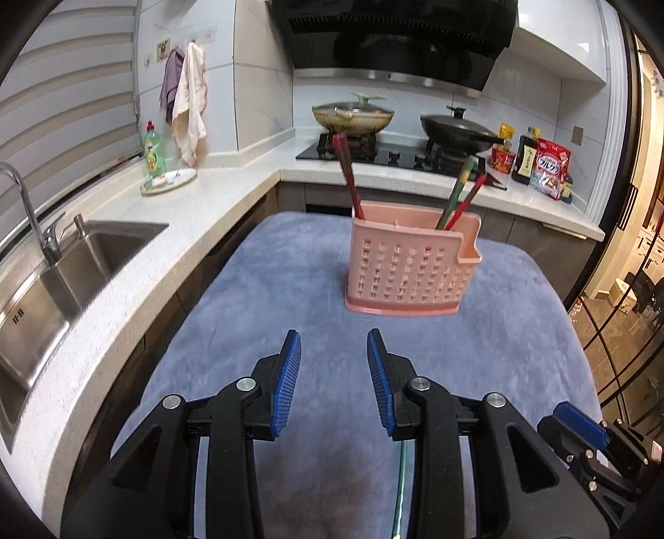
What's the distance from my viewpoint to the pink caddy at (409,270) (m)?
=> 0.315 m or so.
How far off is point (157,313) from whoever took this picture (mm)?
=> Estimated at 312 mm.
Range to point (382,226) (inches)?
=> Somewhere near 11.0 in.
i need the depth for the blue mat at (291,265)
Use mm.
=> About 444 mm from the camera.
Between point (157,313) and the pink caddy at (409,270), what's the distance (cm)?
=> 36.5 cm
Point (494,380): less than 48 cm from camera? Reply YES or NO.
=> YES
